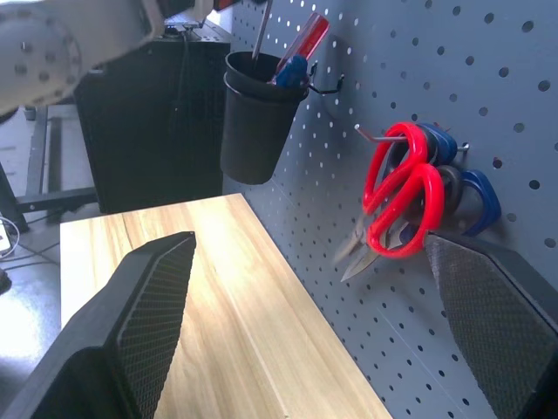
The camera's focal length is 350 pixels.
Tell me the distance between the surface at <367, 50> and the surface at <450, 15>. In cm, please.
About 8.3 cm
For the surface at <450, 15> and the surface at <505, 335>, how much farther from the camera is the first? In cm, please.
About 15.9 cm
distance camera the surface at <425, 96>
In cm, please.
About 25.9 cm
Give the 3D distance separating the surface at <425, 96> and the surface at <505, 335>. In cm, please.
About 23.0 cm
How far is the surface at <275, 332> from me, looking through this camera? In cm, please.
About 43.0 cm
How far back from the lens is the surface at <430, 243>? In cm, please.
About 10.4 cm
